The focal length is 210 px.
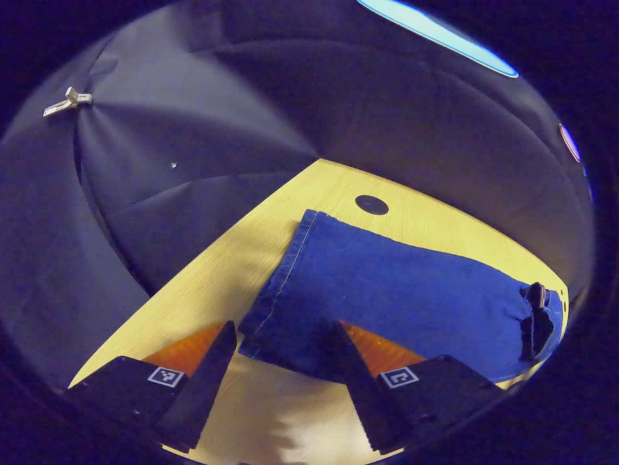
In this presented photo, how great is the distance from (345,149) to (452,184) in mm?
227

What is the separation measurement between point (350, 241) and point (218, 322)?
0.166 metres

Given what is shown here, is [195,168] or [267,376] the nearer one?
[267,376]

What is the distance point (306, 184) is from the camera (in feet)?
1.097

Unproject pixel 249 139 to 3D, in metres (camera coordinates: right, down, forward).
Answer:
(-0.108, -0.202, 0.345)

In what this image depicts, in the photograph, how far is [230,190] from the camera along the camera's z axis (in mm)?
398

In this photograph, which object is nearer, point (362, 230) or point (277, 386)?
point (277, 386)

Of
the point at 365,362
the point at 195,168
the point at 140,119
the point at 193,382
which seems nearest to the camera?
the point at 193,382

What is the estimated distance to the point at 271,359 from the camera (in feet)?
0.394

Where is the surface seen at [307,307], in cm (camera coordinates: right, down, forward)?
(-0.1, 7.0, 16.0)

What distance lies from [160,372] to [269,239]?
18.4cm

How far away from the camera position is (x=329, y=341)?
0.138 metres

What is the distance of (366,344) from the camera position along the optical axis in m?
0.109

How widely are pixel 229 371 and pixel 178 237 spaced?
37.9 centimetres

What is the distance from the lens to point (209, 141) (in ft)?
1.049

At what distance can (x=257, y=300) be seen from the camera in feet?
0.524

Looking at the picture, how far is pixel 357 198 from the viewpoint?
12.61 inches

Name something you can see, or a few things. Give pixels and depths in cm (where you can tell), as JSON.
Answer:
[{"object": "cuffs", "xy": [284, 271], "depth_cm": 18.7}, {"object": "metal clip", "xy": [68, 103]}]
